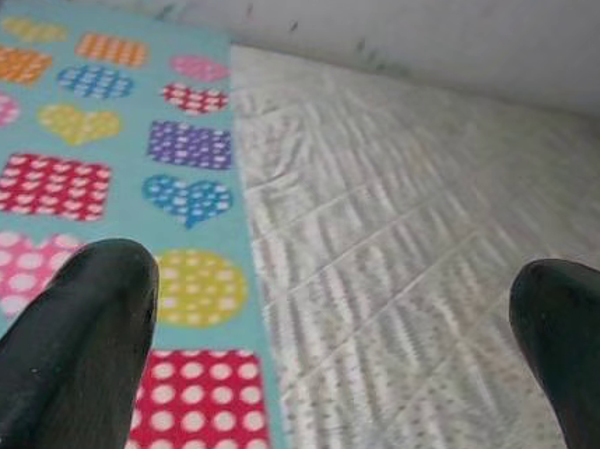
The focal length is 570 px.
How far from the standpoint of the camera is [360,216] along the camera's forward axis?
858 mm

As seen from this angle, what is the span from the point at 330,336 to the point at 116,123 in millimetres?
510

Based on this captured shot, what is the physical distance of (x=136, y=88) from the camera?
1018 millimetres

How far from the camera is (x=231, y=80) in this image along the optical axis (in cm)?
118.7

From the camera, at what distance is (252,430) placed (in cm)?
50.1

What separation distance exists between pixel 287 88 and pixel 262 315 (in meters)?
0.722

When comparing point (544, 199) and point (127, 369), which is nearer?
point (127, 369)

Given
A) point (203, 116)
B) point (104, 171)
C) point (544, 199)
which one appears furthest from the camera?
point (544, 199)

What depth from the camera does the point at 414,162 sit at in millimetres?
1078

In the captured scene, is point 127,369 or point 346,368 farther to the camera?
point 346,368

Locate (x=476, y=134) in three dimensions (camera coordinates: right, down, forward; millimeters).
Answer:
(406, -204, 1307)

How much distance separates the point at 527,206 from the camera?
1.049 meters

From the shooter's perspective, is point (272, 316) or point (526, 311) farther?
point (272, 316)

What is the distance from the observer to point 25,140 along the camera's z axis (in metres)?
0.797

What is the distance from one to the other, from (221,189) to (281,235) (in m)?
0.126

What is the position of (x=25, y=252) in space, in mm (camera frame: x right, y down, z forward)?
(-298, 31, 622)

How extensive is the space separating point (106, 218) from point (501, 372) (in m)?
0.505

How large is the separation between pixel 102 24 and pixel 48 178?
60.7 centimetres

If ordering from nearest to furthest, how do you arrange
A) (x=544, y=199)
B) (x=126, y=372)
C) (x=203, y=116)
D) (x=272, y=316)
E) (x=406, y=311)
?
1. (x=126, y=372)
2. (x=272, y=316)
3. (x=406, y=311)
4. (x=203, y=116)
5. (x=544, y=199)

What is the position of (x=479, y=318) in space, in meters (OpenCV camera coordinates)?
(0.230, 0.120, 0.720)

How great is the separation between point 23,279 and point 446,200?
2.208 feet

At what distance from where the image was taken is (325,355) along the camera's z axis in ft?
1.971

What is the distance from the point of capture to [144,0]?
133.3 cm
